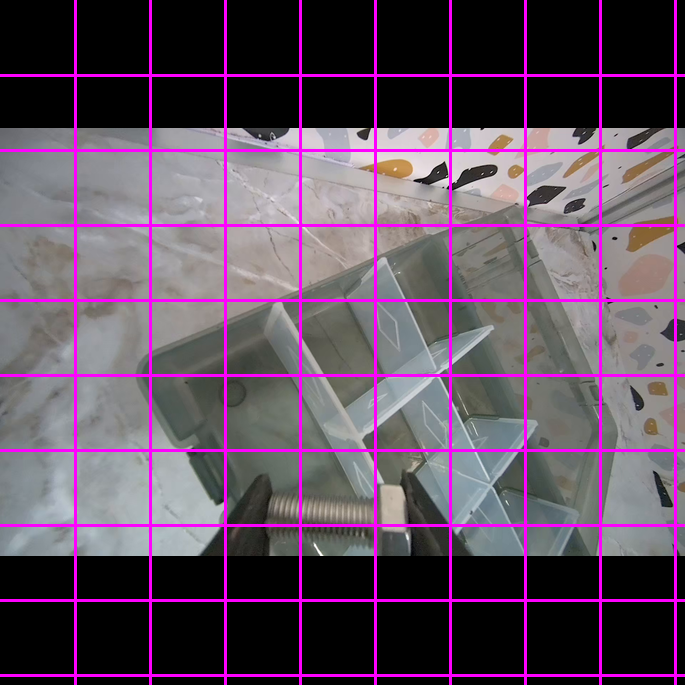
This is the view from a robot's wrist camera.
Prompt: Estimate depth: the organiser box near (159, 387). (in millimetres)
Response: 100 millimeters.

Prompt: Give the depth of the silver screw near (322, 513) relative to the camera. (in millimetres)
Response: 81 millimeters.

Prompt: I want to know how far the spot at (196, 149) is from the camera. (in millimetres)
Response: 170 millimeters.

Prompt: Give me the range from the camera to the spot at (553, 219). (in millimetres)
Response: 377 millimeters.

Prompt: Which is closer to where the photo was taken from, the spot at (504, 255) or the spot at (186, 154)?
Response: The spot at (186, 154).

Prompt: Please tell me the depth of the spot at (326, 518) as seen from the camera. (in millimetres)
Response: 80 millimeters.

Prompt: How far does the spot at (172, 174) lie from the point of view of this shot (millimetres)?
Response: 158 millimeters.

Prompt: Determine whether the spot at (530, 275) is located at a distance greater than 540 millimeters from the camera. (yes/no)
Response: No.

